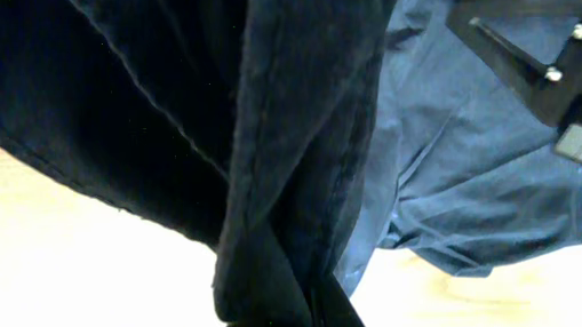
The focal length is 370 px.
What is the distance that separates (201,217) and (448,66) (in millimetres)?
186

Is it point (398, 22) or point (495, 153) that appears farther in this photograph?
point (495, 153)

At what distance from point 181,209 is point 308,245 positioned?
0.142 metres

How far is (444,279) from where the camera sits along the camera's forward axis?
33.5 centimetres

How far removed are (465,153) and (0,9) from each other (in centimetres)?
29.5

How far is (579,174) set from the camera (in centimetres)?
29.2

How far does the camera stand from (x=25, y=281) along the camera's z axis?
0.262 meters

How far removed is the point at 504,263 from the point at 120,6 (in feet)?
1.137

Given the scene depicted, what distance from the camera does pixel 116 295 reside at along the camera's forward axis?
11.01 inches

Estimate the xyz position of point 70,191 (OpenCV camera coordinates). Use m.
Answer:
(-0.144, 0.018, 0.244)

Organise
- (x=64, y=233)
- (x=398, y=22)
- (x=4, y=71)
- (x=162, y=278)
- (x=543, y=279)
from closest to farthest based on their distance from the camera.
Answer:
(x=4, y=71), (x=398, y=22), (x=64, y=233), (x=162, y=278), (x=543, y=279)

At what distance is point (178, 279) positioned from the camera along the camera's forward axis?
0.285 metres

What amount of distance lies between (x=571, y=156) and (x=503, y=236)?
0.170 m

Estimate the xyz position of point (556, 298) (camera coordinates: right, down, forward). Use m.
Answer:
(0.270, 0.138, 0.375)

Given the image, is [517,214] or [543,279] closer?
[517,214]

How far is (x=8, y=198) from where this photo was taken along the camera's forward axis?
0.238m

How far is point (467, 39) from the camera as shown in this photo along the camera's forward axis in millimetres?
197

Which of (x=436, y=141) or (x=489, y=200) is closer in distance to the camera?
(x=436, y=141)

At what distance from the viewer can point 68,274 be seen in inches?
10.47

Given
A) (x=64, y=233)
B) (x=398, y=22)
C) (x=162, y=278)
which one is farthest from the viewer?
(x=162, y=278)

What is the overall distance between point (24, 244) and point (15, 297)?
0.046 metres

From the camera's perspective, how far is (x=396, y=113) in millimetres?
254

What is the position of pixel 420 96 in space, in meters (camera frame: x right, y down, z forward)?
(0.088, -0.046, 0.251)
